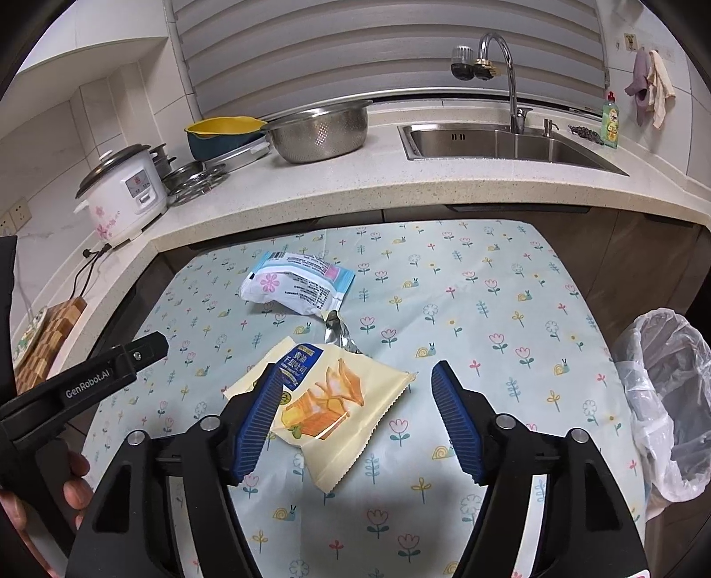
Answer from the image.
Measured point to point, the pink flower at 269,282 and the sink at 511,142 are 85.2 cm apart.
Measured point to point, the yellow bread wrapper at 338,409 and the spot at 577,363 are 22.9 cm apart.
Measured point to point, the flowered tablecloth at 489,311 and the steel colander at 320,131 are 48.4 cm apart.
Measured point to point, the spot at 485,376 and the stone counter at 356,187 are 32.3 cm apart.
Measured point to point, the spot at 557,449 and the spot at 225,511 are 9.8 cm apart.
Measured point to point, the spot at 376,159 and the spot at 155,170 are 59.3 cm apart.
Seen from the camera, the flowered tablecloth at 489,311 lies at a depth of 27.0 cm.
